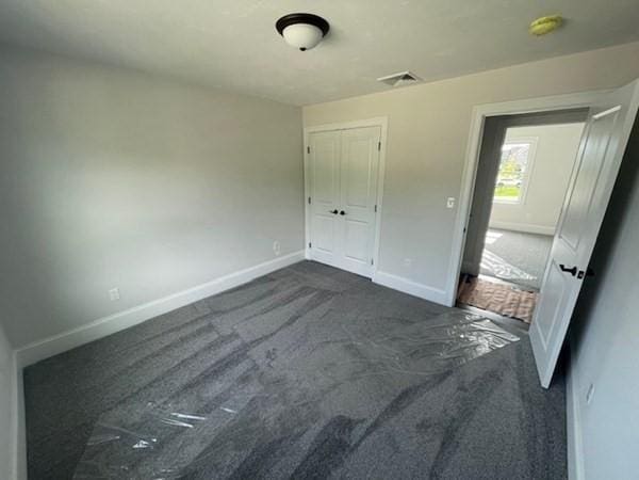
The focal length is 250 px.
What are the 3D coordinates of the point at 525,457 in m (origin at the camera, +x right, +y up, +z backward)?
(1.13, -1.19, -1.37)

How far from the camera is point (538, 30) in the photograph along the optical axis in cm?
147

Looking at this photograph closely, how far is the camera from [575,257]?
1650mm

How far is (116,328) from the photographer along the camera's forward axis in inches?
94.2

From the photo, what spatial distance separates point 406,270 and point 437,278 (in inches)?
14.6

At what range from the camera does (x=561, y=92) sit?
6.40ft

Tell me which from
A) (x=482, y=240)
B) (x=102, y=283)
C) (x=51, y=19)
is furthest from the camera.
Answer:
(x=482, y=240)

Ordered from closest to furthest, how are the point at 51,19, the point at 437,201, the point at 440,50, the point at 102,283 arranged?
the point at 51,19, the point at 440,50, the point at 102,283, the point at 437,201

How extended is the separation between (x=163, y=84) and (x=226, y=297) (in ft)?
7.47

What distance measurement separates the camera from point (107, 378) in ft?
6.17

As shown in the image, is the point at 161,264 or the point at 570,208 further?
the point at 161,264

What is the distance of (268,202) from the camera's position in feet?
11.5

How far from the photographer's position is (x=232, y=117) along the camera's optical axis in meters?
2.89

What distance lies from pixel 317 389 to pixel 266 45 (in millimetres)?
2438

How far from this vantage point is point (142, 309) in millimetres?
2531

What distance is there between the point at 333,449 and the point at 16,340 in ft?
8.25

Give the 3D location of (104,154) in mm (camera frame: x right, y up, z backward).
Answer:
(-1823, 728, -2127)

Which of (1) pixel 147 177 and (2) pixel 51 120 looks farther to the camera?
(1) pixel 147 177

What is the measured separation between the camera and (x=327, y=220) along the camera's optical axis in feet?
12.8

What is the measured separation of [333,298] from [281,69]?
2.39 meters

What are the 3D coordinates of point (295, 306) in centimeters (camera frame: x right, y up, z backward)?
(-27, -75, -283)

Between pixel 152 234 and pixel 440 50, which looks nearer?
pixel 440 50

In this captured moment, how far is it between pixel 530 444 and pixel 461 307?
1.49m
